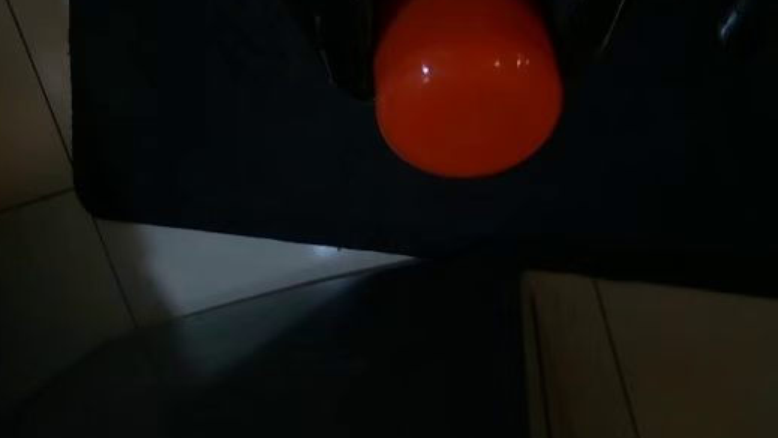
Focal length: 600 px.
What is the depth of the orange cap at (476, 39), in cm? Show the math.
Actual size: about 2.1 cm
Endpoints: (380, 39), (549, 39)
Apparent size = 549 - 380 = 169 px
Depth = focal length * actual size / apparent size = 600 * 2.1 / 169 = 7.5 cm
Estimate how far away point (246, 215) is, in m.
0.727
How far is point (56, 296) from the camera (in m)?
0.819
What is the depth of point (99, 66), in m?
0.716
